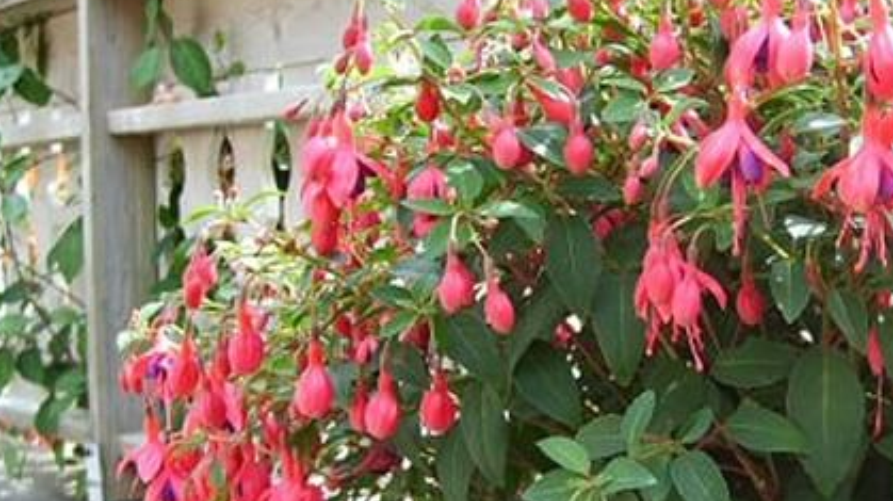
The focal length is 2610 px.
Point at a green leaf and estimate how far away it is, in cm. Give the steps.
Position in the image: (827, 416)
Endpoints: (819, 350), (834, 491)
Span in pixels = sqrt((834 - 819)^2 + (491 - 350)^2) = 142 px
True span ≈ 6.3 cm
Depth = focal length * true span / span in pixels = 2610 * 6.3 / 142 = 115.8 cm
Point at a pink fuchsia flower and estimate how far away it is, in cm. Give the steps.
Position in the image: (736, 160)
Endpoints: (732, 94), (740, 248)
Span in pixels = sqrt((740 - 732)^2 + (248 - 94)^2) = 154 px
True span ≈ 6.3 cm
Depth = focal length * true span / span in pixels = 2610 * 6.3 / 154 = 106.8 cm
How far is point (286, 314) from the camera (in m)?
1.30
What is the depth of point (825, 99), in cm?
116.7
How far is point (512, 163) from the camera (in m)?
1.19
